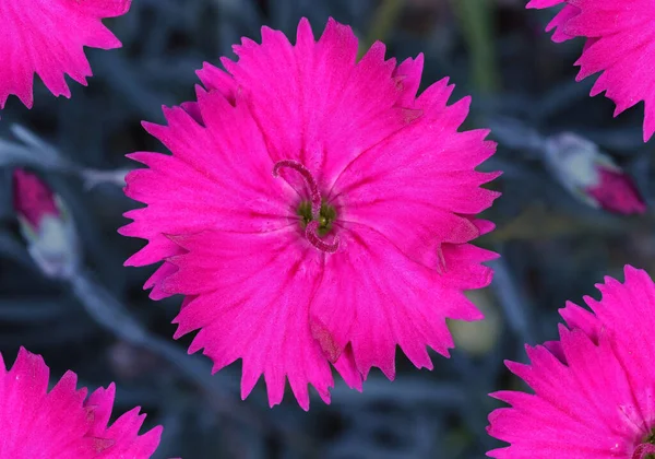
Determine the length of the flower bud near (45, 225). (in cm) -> 1.1
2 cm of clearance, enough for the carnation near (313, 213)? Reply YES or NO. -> NO
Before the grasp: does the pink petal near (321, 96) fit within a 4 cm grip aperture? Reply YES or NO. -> YES
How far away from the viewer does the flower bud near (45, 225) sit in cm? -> 12.6
